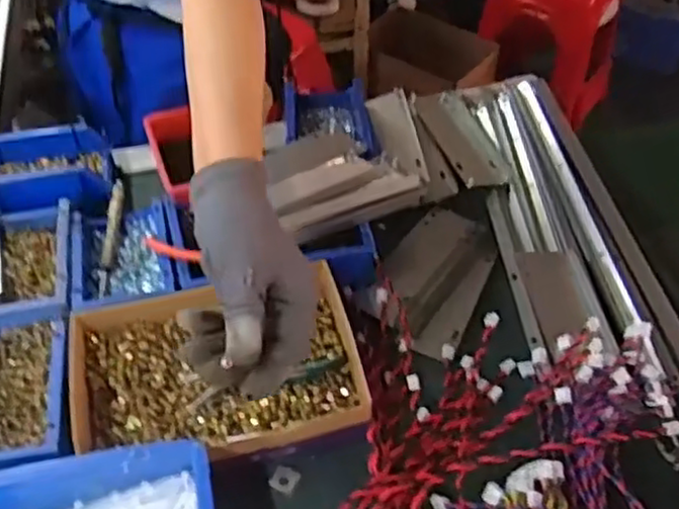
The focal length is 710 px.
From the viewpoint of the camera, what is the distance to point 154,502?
0.59m

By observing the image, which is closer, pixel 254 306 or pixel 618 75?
pixel 254 306

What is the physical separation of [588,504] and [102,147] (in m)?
0.68

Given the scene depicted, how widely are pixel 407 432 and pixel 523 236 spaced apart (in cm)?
27.7

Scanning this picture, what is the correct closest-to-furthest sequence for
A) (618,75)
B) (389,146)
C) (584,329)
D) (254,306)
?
(254,306), (584,329), (389,146), (618,75)

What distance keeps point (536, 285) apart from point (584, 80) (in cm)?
158.1

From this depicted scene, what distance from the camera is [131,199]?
35.44 inches

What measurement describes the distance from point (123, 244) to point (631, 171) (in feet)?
2.40

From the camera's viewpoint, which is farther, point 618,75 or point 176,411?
point 618,75

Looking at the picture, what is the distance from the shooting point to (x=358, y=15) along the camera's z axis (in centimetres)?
195.3

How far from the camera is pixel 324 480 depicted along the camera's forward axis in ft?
2.12

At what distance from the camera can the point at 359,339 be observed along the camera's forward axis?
0.73 meters

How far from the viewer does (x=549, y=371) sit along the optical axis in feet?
2.28

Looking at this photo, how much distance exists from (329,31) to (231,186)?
1.64 m

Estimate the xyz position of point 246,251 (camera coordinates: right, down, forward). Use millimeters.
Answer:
(-59, -2, 450)

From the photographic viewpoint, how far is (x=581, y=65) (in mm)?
2089

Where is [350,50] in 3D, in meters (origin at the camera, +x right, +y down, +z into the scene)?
(0.031, -0.579, 2.021)

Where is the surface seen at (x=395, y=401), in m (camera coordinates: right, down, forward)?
(0.053, 0.141, 0.692)

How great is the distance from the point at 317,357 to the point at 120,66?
1.611 ft

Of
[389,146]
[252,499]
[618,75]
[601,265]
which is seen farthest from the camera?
[618,75]

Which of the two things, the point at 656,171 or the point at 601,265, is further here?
the point at 656,171

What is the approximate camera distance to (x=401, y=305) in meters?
0.75

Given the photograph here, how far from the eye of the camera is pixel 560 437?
646 millimetres
